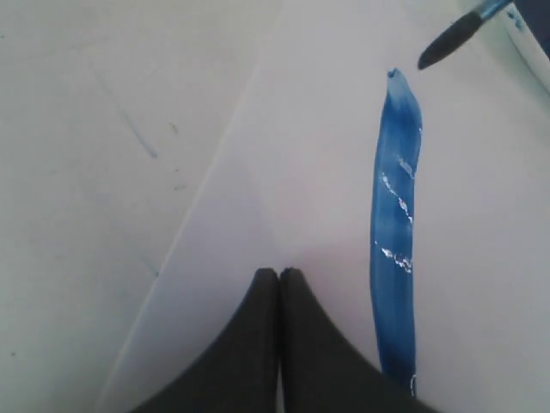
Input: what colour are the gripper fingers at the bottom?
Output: Black or very dark grey
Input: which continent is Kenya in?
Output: Kenya is in Africa.
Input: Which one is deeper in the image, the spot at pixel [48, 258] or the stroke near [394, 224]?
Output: The stroke near [394, 224]
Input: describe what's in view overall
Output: A sheet of white paper lies on a pale, lightly smudged surface, with a single long blue paint stroke on its right side. A brush tip pokes in at the top right, next to the edge of something white and curved. Dark gripper fingers show at the bottom.
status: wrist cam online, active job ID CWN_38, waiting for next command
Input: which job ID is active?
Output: CWN_38
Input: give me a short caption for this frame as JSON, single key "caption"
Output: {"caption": "A blue brush stroke on white paper, seen from above a dark gripper"}
